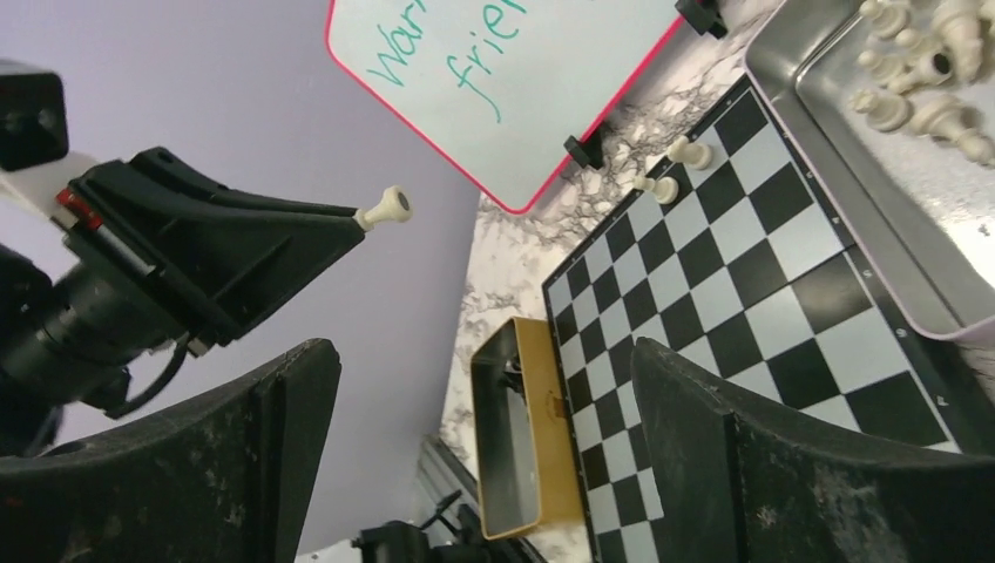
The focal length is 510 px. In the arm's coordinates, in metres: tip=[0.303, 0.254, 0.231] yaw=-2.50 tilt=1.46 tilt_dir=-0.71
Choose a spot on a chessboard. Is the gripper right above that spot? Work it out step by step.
Chessboard: pixel (730, 275)
Going straight down, the gripper lands at: (873, 410)
Error right in the picture: about -0.054 m
Error up in the picture: about 0.094 m
Picture right, in the arm's axes = (cos(yaw), sin(yaw)) = (cos(-2.50), sin(-2.50)) = (-0.801, -0.598)
Picture up, in the arm's axes = (-sin(yaw), cos(yaw)) = (0.598, -0.801)
Move = error right * picture right + error up * picture up = -0.054 * (-0.801, -0.598) + 0.094 * (0.598, -0.801) = (0.099, -0.043) m
Target = tip + move = (0.303, 0.254) + (0.099, -0.043) = (0.402, 0.211) m
Distance to move = sqrt(0.099^2 + (-0.043)^2) = 0.108 m
Lined up (within 0.02 m)? 0.108 >= 0.02, so no
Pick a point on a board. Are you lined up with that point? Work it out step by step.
Board: pixel (502, 75)
Going straight down, the gripper lands at: (873, 410)
Error right in the picture: about -0.174 m
Error up in the picture: about 0.340 m
Picture right, in the arm's axes = (cos(yaw), sin(yaw)) = (cos(-2.50), sin(-2.50)) = (-0.801, -0.598)
Picture up, in the arm's axes = (-sin(yaw), cos(yaw)) = (0.598, -0.801)
Move = error right * picture right + error up * picture up = -0.174 * (-0.801, -0.598) + 0.340 * (0.598, -0.801) = (0.343, -0.168) m
Target = tip + move = (0.303, 0.254) + (0.343, -0.168) = (0.646, 0.086) m
Distance to move = sqrt(0.343^2 + (-0.168)^2) = 0.382 m
Lined up (within 0.02 m)? 0.382 >= 0.02, so no
